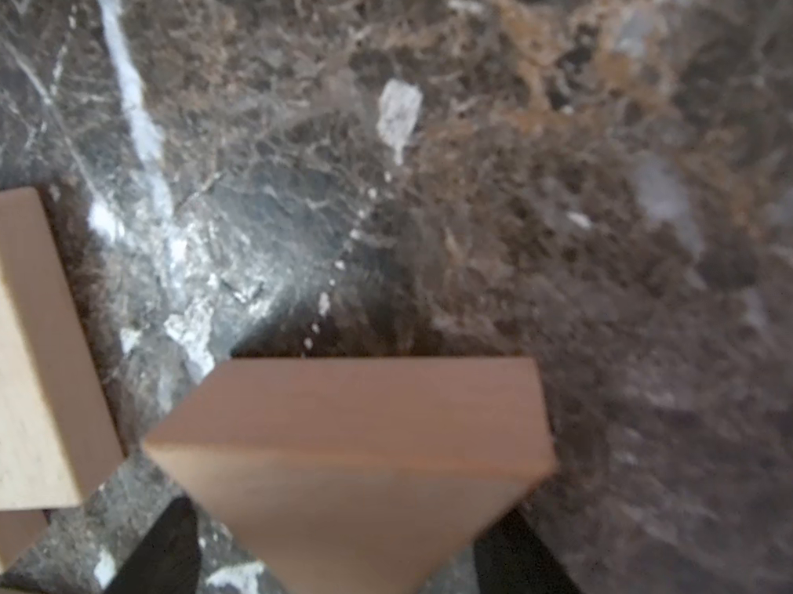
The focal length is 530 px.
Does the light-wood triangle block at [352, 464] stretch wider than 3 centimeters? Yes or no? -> Yes.
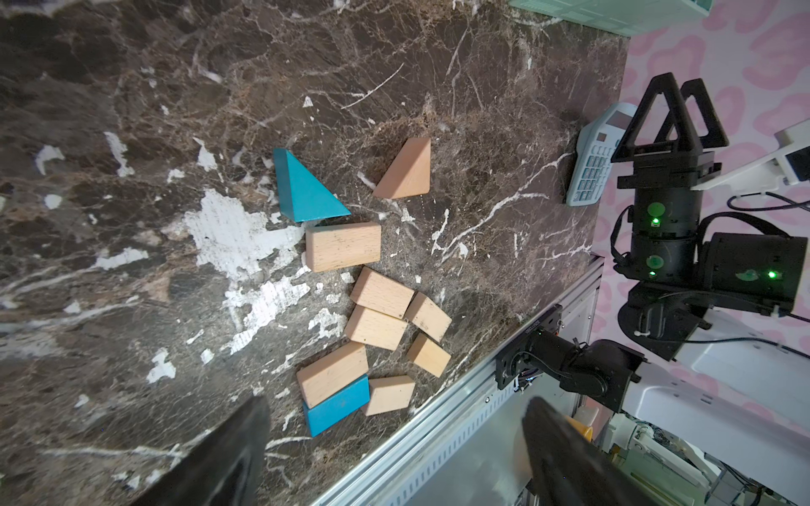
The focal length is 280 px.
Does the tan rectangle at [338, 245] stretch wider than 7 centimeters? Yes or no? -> No.
